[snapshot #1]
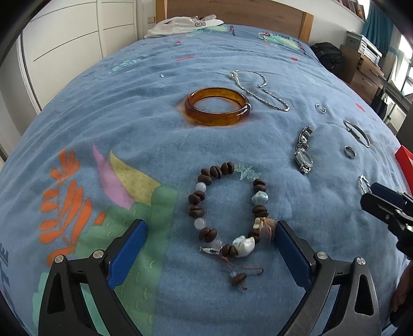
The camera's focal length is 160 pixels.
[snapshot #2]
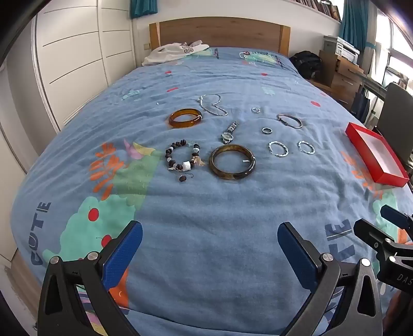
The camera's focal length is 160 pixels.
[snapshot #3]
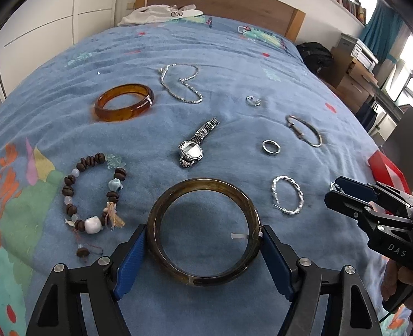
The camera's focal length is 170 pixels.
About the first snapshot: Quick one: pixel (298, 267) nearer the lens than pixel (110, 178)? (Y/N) Y.
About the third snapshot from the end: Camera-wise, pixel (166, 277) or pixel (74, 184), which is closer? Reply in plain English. That would be pixel (166, 277).
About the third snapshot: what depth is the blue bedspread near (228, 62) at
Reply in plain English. Close to 355 mm.
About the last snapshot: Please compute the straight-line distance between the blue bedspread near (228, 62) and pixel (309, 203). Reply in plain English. The distance is about 361 mm.
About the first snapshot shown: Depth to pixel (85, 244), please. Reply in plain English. It's about 86 mm away.
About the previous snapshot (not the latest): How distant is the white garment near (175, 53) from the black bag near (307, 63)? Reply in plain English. It comes to 1330 mm.
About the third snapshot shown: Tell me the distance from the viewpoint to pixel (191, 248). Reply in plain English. Maybe 111 mm.
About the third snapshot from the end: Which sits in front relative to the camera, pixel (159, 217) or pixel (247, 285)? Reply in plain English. That's pixel (247, 285).
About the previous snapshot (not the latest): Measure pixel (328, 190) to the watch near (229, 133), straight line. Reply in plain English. roughly 220 mm
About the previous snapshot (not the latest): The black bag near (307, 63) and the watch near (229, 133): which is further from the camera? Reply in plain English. My answer is the black bag.
